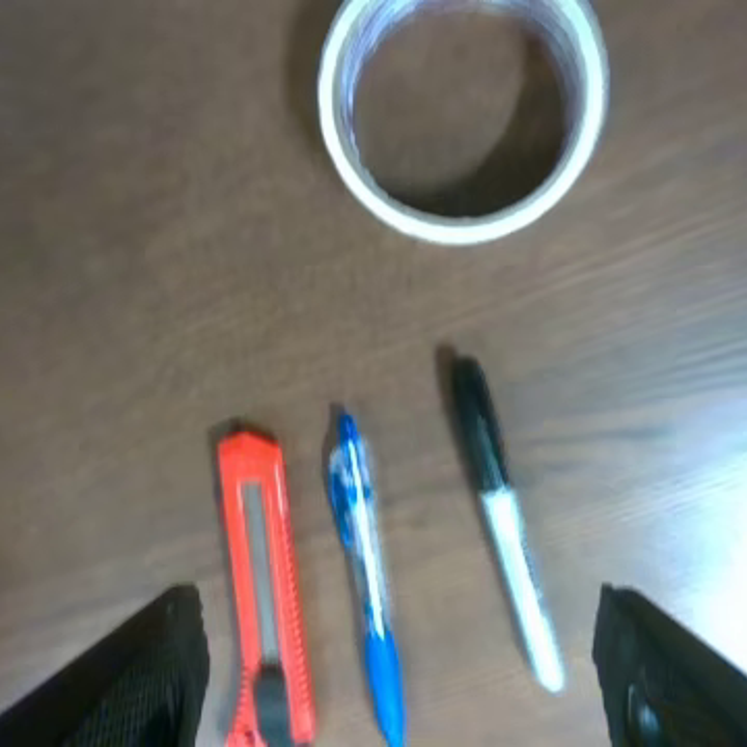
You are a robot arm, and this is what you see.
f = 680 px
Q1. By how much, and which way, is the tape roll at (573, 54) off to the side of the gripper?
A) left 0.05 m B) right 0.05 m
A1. B

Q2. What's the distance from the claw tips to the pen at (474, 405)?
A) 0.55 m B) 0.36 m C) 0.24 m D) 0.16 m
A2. D

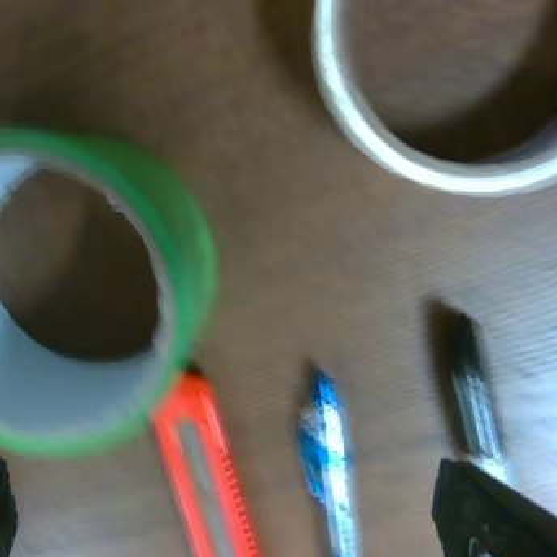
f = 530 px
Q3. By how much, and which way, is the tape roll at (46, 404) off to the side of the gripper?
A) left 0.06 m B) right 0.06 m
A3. A

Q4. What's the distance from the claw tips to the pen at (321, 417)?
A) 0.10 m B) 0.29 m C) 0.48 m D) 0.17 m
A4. A

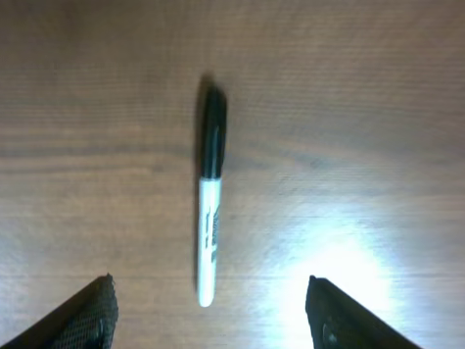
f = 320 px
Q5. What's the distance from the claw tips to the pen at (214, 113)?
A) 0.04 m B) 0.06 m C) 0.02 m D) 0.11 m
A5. D

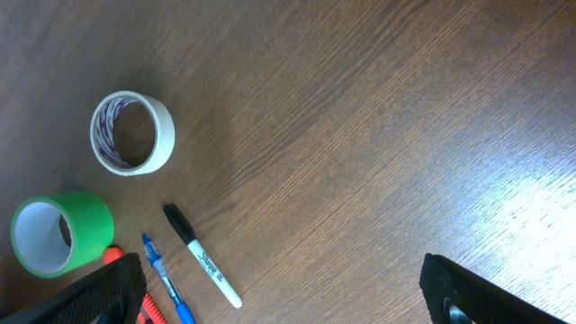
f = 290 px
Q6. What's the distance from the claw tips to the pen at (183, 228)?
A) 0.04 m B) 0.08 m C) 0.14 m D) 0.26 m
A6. D

